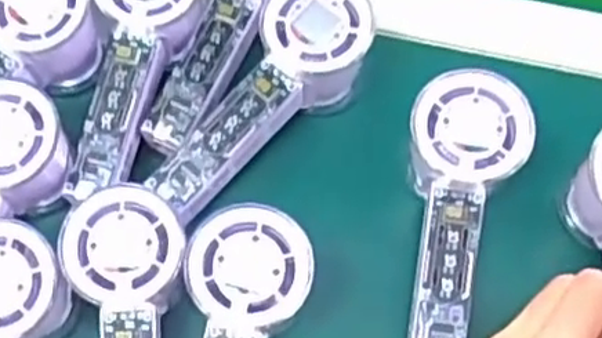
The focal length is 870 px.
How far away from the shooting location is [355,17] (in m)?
0.452

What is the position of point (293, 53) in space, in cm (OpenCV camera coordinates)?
(-0.4, -6.0, 45.0)

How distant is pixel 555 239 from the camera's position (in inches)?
19.04

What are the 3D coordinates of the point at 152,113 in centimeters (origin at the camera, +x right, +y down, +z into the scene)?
(-7.9, -2.9, 46.1)

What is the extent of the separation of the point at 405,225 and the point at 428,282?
6.3 cm

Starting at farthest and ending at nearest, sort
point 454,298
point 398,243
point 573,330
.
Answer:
point 398,243, point 454,298, point 573,330

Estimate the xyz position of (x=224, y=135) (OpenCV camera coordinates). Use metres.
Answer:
(-0.039, -0.017, 0.446)

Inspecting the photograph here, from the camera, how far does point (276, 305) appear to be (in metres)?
0.396

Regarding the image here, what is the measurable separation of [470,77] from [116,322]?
20.8 centimetres

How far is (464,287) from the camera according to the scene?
1.373ft

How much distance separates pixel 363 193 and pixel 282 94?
7.6 cm

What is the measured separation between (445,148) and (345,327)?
11.2 centimetres

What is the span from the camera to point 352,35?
450 mm

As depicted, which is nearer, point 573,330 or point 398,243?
point 573,330

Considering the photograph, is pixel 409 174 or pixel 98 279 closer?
pixel 98 279

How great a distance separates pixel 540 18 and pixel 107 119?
0.837ft

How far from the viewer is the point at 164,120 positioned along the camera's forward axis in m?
0.454

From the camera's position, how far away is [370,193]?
48.5cm

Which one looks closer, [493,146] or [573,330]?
[573,330]

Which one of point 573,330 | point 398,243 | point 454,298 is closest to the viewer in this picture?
point 573,330

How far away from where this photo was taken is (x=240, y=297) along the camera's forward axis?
39.5cm

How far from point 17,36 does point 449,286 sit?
0.832ft

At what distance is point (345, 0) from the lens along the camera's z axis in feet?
1.493
